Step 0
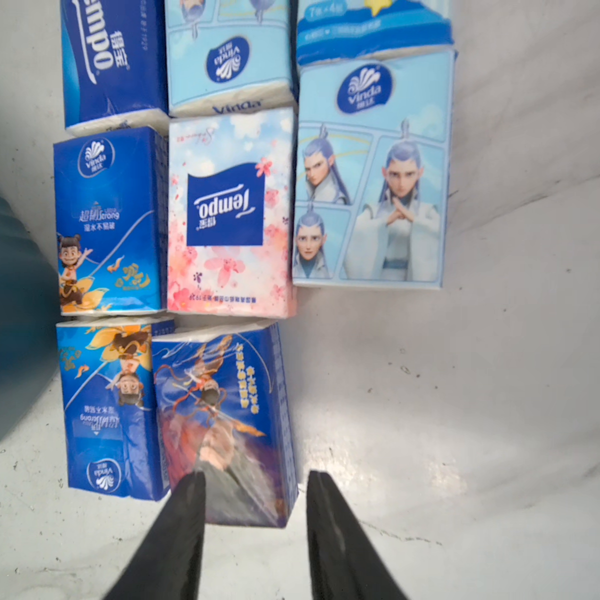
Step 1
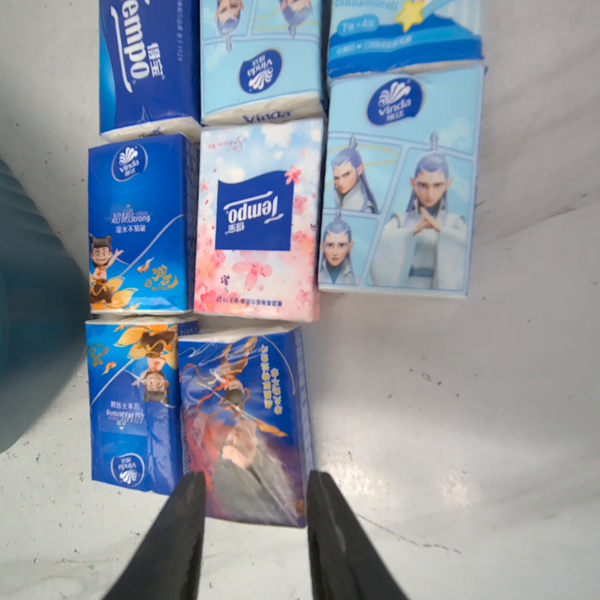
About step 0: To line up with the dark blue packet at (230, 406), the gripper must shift left.
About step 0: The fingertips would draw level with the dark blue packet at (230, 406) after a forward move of 38 millimetres.
